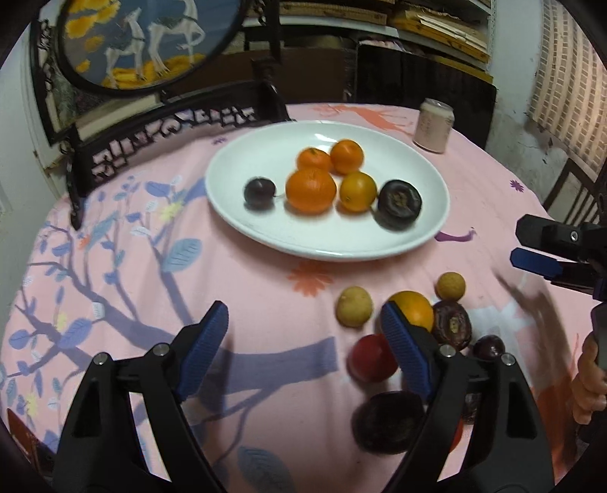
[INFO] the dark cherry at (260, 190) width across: 3.0 centimetres
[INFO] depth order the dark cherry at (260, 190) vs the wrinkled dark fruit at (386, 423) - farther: the dark cherry
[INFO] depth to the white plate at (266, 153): 28.3 centimetres
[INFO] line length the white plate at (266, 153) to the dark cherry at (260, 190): 10.1 centimetres
